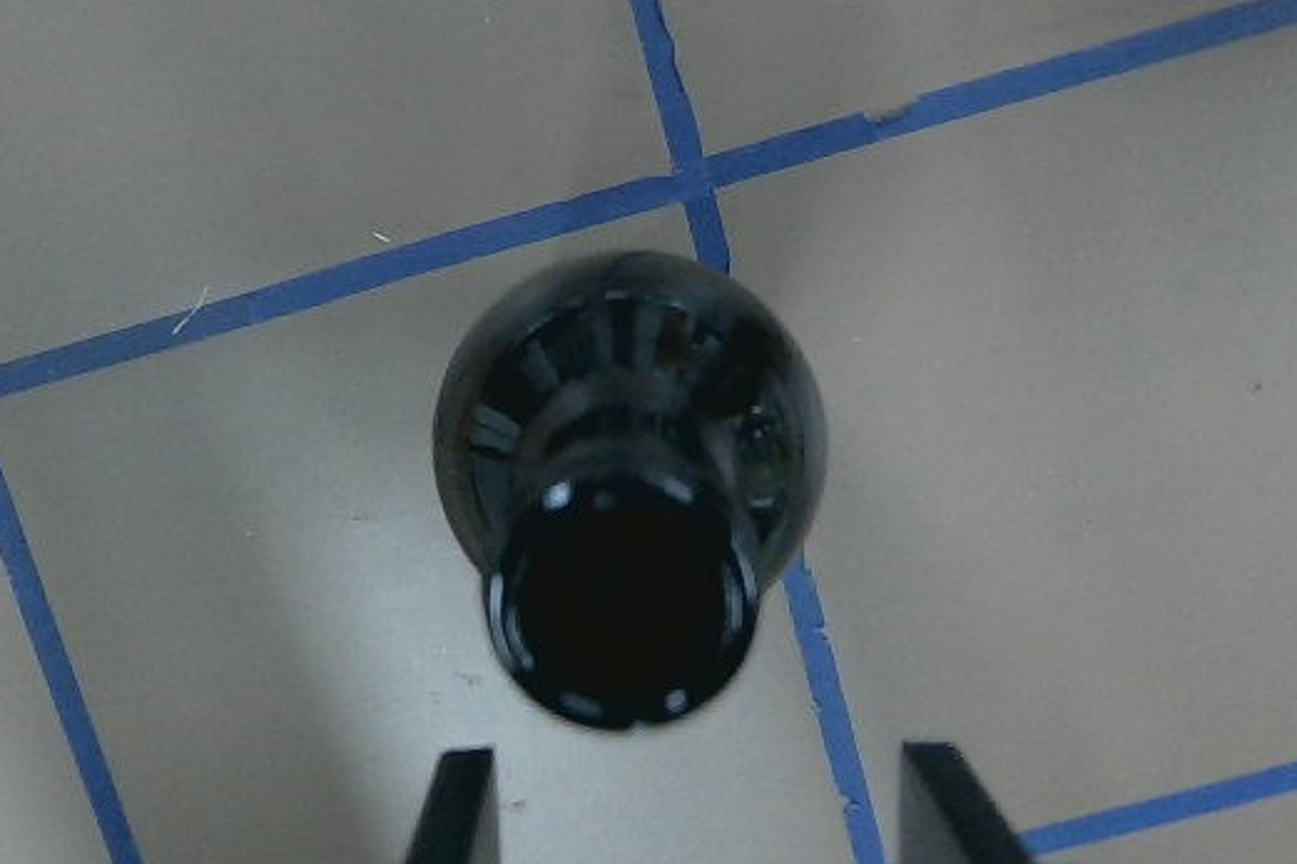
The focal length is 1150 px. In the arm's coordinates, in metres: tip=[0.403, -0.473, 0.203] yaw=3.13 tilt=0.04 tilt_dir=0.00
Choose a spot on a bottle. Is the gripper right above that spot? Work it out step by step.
Bottle: pixel (631, 429)
Going straight down, the gripper lands at: (674, 504)
Gap right in the image ≈ -0.009 m
Gap up in the image ≈ 0.052 m
Image right, in the arm's axes = (cos(yaw), sin(yaw)) = (cos(3.13), sin(3.13)) = (-1.000, 0.012)
Image up, in the arm's axes = (-sin(yaw), cos(yaw)) = (-0.012, -1.000)
Move = gap right · image right + gap up · image up = -0.009 · (-1.000, 0.012) + 0.052 · (-0.012, -1.000) = (0.008, -0.052) m
Goal = tip + move = (0.403, -0.473) + (0.008, -0.052) = (0.411, -0.525) m
Distance to move = √(0.008² + (-0.052)²) = 0.053 m
Lined up (within 0.02 m)? 0.053 ≥ 0.02, so no
